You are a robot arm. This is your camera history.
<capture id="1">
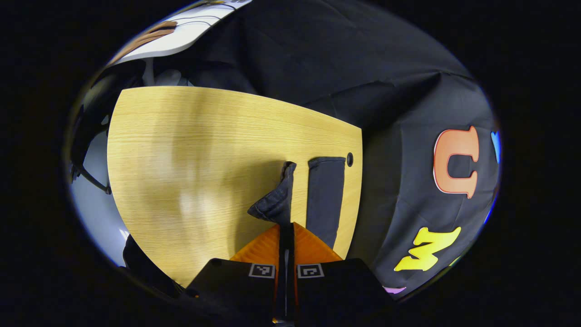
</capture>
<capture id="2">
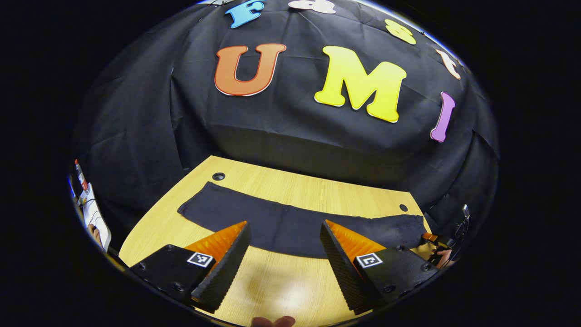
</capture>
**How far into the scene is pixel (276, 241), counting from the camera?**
About 325 mm.

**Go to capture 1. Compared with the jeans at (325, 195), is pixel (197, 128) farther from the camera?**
No.

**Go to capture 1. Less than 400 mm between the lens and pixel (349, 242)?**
No.

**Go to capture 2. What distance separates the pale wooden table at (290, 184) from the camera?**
About 564 mm.

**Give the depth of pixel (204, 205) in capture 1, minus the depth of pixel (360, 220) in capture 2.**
-208 mm.

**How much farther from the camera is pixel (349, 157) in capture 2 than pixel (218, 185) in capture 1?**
344 mm.

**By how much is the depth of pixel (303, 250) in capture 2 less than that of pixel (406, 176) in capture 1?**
170 mm.

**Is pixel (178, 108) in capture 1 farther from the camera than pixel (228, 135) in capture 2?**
No.

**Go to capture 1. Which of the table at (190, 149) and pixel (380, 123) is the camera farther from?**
Pixel (380, 123).

